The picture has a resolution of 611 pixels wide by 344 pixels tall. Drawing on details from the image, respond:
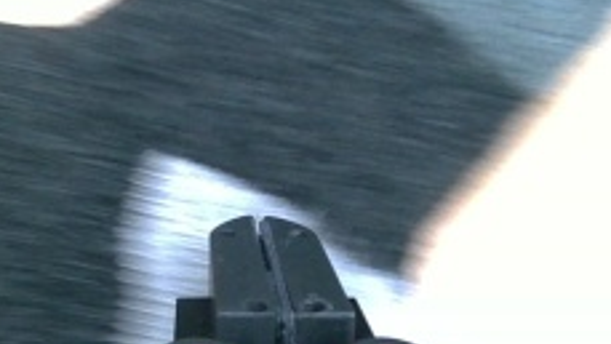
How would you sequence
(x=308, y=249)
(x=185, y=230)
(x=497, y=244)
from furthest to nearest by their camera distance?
(x=497, y=244) → (x=185, y=230) → (x=308, y=249)

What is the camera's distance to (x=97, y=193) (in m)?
0.119

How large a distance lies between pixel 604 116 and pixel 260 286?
15.9cm

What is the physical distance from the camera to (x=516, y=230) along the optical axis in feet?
0.548

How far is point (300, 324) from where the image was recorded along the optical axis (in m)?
0.076

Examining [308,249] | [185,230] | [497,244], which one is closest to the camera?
[308,249]

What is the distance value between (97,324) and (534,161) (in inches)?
5.31

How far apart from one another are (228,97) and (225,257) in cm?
6.5

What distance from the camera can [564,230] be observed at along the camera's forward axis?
17.3 centimetres

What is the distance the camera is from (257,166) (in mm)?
139

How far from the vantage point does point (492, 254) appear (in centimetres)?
16.0

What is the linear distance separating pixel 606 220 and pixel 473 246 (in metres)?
0.047

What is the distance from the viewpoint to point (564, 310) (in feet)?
0.520

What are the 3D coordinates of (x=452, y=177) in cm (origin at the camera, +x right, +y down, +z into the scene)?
(3.9, 0.2, 16.7)

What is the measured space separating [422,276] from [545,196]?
5.1cm

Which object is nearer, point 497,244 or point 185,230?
point 185,230

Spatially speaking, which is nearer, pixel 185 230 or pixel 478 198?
pixel 185 230

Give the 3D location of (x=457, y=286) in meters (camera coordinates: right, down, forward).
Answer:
(0.037, 0.029, 0.151)

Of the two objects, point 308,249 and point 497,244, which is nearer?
point 308,249

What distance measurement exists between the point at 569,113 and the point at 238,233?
135 mm

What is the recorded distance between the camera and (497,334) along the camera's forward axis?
14.8cm

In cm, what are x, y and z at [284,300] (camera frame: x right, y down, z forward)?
(-0.3, 1.8, 8.0)

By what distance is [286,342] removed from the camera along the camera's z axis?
0.076 m
